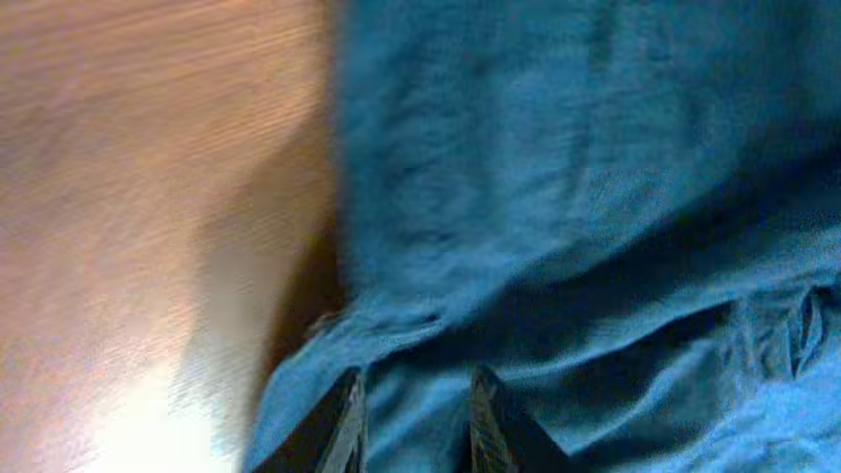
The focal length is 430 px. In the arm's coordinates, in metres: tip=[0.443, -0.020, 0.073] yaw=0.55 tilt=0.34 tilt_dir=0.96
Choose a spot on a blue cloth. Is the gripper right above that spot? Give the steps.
Blue cloth: pixel (591, 142)
Going straight down, the gripper lands at: (360, 267)
Gap right in the picture ≈ 0.101 m
Gap up in the picture ≈ 0.044 m
Picture right, in the arm's axes = (cos(yaw), sin(yaw)) = (cos(0.55), sin(0.55)) = (0.853, 0.523)
Picture up, in the arm's axes = (-sin(yaw), cos(yaw)) = (-0.523, 0.853)
Move = gap right * picture right + gap up * picture up = 0.101 * (0.853, 0.523) + 0.044 * (-0.523, 0.853) = (0.063, 0.090) m
New position = tip + move = (0.443, -0.020) + (0.063, 0.090) = (0.506, 0.070) m
Length of the move = sqrt(0.063^2 + 0.090^2) = 0.110 m
Lined up (within 0.02 m)? 0.110 >= 0.02, so no
